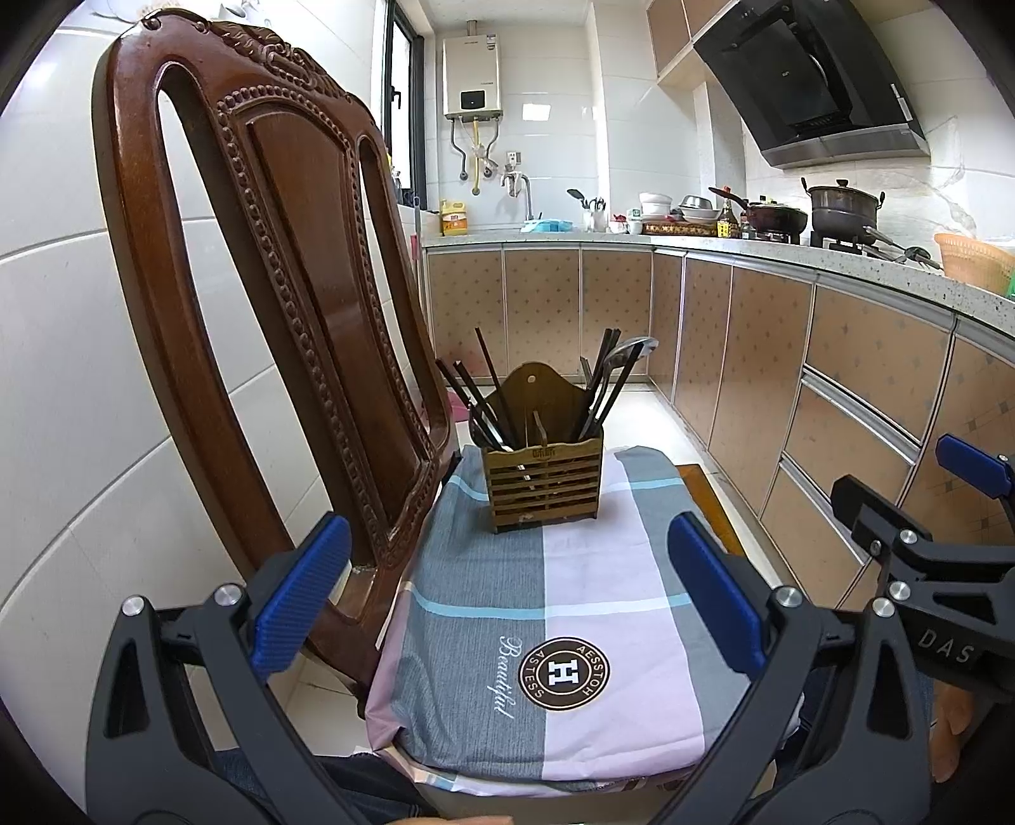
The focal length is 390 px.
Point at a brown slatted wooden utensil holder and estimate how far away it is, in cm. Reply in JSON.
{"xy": [547, 480], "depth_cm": 46.6}
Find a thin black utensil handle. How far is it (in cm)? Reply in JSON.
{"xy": [512, 431], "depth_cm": 48.8}
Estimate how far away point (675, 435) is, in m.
1.536
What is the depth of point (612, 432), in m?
1.615
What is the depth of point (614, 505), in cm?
51.6
